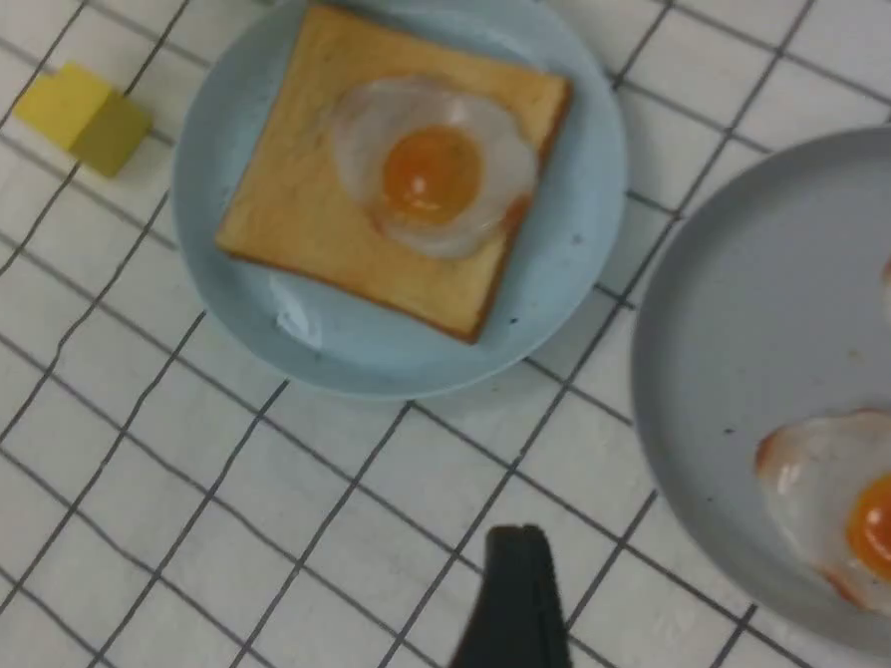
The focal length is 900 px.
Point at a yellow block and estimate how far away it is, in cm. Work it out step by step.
Pixel: (71, 106)
Opposite edges: (60, 148), (106, 82)
Span in pixels = √((106 - 60)² + (148 - 82)²) = 80 px
True span ≈ 3.4 cm
Depth = focal length · true span / span in pixels = 900 · 3.4 / 80 = 38.2 cm
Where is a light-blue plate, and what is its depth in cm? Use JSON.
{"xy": [336, 342], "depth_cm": 37.4}
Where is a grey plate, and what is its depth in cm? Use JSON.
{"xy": [765, 350], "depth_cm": 33.4}
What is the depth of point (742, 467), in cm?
32.8
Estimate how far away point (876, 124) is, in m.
0.34
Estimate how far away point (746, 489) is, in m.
0.33
